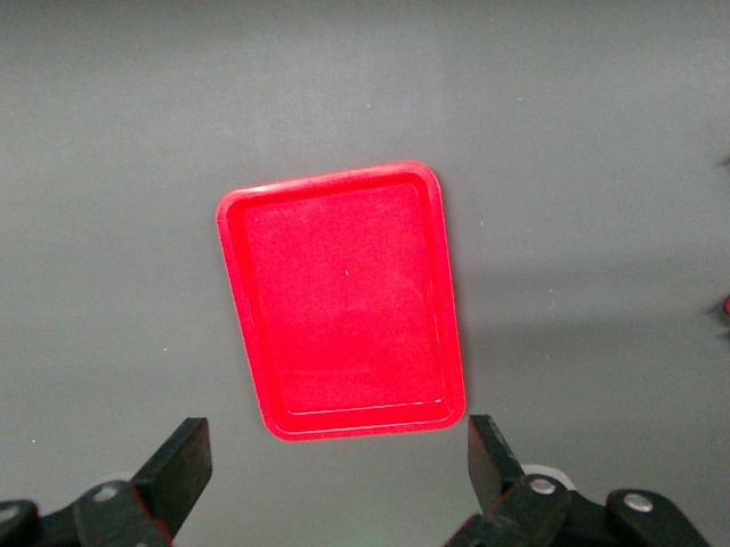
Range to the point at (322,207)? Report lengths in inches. Approx. 20.9 inches.
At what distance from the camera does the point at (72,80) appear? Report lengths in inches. Approx. 20.8 inches.
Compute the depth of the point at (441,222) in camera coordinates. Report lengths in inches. Approx. 19.5 inches.
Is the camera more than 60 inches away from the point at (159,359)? No.
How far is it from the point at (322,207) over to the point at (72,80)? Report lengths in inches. Approx. 13.3 inches.
